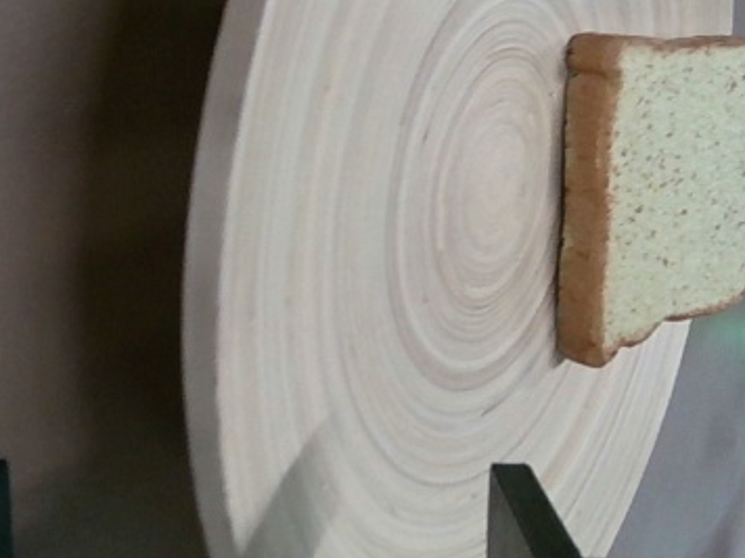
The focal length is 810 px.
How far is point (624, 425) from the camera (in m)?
0.317
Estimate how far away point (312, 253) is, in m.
0.164
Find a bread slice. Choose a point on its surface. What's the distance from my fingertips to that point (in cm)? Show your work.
Where the fingertips would meet: at (252, 478), depth ≈ 16.4 cm
Bread slice: at (685, 130), depth ≈ 28.9 cm
Ahead = object depth - fingertip depth = 28.9 - 16.4 = 12.5 cm
Right of the fingertips ≈ 14.7 cm
Down from the fingertips ≈ -7.7 cm
Distance = sqrt(ahead^2 + right^2 + down^2) = sqrt(12.5^2 + 14.7^2 + (-7.7)^2) = 20.8 cm
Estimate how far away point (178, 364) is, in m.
0.174
